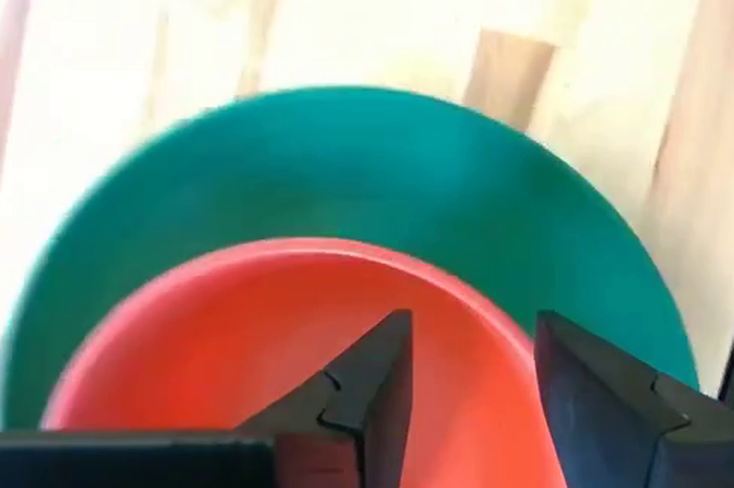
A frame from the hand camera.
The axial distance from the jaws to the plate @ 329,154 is 4 inches.
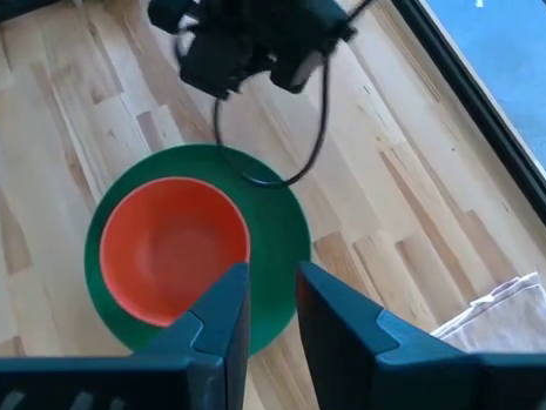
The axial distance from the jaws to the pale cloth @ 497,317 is 11 inches.
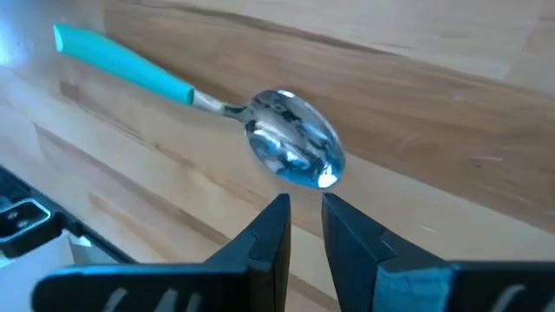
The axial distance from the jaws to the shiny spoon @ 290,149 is 1 inch.
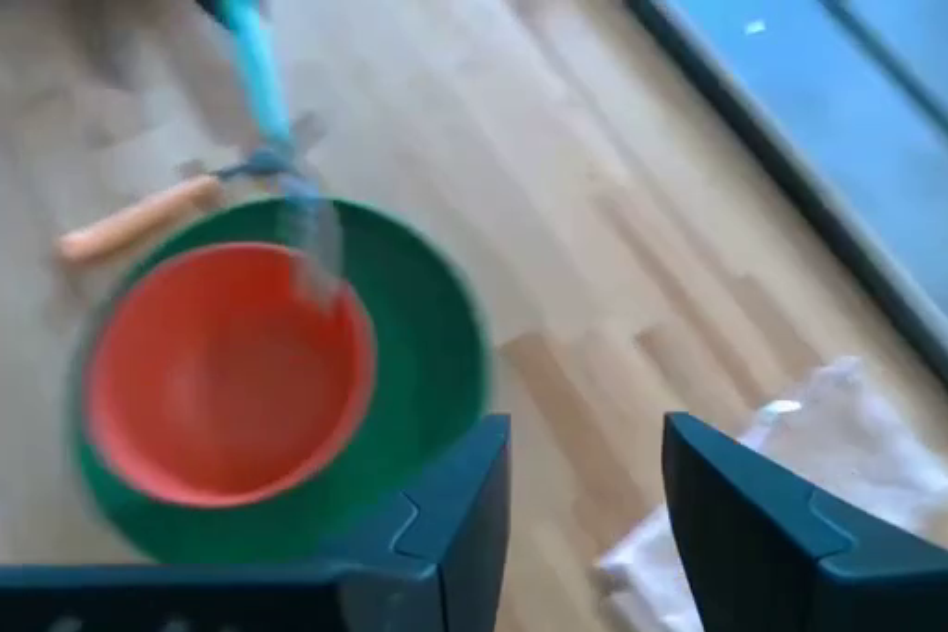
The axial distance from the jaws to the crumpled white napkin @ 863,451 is 11 inches.
